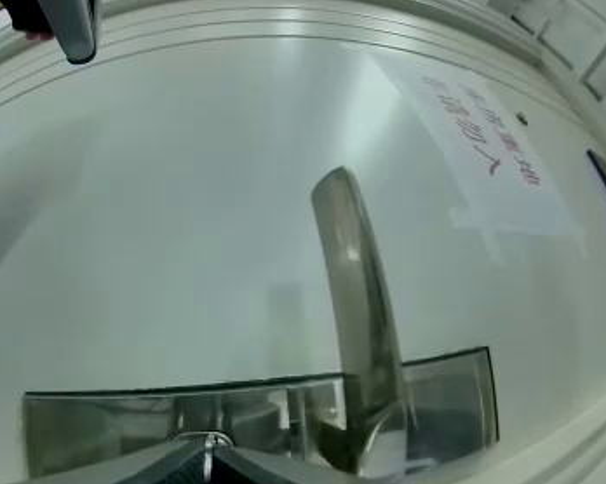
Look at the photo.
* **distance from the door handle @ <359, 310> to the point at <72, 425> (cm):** 17.4
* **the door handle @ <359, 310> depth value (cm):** 10.0
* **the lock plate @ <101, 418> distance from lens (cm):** 9.7
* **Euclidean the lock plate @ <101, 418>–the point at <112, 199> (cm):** 16.8
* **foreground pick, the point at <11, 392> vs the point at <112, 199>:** point at <11, 392>
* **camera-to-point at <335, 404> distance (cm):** 13.5
